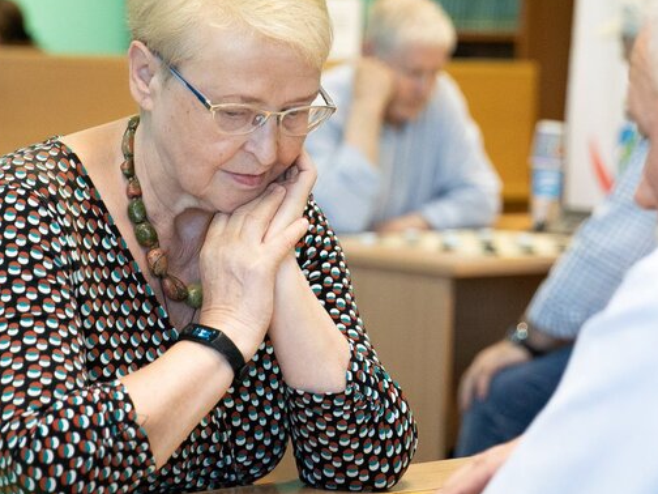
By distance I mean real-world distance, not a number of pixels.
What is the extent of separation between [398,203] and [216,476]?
318 centimetres

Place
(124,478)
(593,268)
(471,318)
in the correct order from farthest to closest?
(471,318), (593,268), (124,478)

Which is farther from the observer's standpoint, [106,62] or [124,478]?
[106,62]

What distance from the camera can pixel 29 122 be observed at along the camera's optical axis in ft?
16.8

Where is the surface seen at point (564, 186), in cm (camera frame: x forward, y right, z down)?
(513, 65, -17)

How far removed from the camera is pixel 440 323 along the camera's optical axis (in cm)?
435

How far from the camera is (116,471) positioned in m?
1.73

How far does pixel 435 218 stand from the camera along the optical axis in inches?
200

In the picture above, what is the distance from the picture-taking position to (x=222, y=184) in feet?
6.50

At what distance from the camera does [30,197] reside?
6.03ft

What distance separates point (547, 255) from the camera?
453 cm

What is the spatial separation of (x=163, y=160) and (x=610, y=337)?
2.71ft

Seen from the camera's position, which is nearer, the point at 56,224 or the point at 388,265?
the point at 56,224

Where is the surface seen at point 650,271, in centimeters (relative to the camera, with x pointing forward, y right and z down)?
(128, 22, 2)

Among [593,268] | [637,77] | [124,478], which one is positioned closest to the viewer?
[637,77]

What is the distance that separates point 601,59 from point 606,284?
1.63 metres

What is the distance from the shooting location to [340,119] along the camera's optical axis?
488cm

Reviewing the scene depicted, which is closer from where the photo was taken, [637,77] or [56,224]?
[637,77]

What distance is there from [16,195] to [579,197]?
342 cm

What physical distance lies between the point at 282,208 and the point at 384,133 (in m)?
3.07

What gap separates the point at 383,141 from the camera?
5047 millimetres

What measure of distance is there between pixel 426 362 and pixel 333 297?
235 cm

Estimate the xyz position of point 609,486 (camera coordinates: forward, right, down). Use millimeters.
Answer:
(1246, 187, 160)
